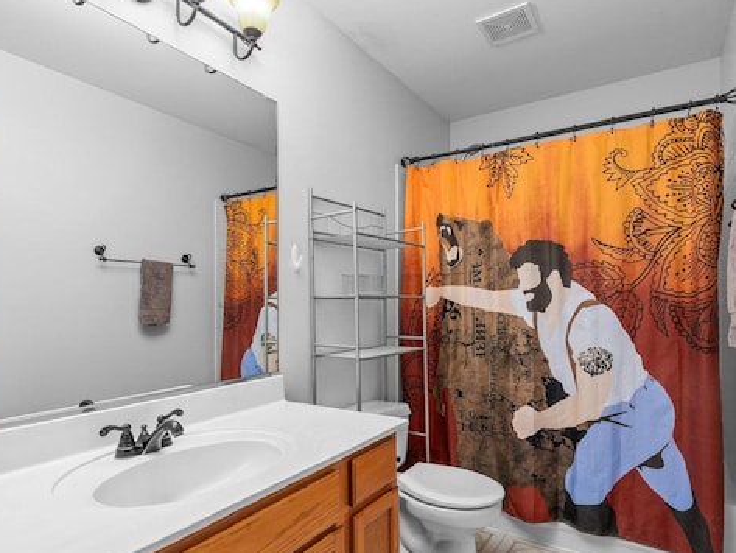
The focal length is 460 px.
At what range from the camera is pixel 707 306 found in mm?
1918

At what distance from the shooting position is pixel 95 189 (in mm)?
1223

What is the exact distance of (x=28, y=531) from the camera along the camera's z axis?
73cm

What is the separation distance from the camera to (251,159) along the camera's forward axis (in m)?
1.68

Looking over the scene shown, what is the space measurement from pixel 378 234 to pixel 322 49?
3.06 ft

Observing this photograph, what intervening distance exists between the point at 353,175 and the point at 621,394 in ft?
5.22

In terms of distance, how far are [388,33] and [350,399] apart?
1759mm

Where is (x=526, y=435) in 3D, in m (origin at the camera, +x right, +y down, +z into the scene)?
(0.77, 0.77, 2.21)

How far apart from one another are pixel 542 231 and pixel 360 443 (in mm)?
1493

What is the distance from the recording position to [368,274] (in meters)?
2.34

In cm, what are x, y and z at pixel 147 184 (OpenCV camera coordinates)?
(-66, -27, 135)

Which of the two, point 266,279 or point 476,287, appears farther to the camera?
point 476,287

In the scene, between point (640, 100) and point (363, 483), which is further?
point (640, 100)

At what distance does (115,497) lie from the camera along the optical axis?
3.28 ft

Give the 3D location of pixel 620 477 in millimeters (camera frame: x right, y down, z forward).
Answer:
(1124, 900, 2043)

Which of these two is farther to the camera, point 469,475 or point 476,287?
point 476,287

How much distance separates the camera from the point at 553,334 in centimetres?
217

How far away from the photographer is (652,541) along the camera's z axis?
1978 mm

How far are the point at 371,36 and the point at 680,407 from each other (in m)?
2.17

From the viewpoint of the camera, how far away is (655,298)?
2.01 metres

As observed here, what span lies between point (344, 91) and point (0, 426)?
1.88 meters

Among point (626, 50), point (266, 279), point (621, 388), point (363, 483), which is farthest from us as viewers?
point (626, 50)

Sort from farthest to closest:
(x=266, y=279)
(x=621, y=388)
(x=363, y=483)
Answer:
(x=621, y=388)
(x=266, y=279)
(x=363, y=483)
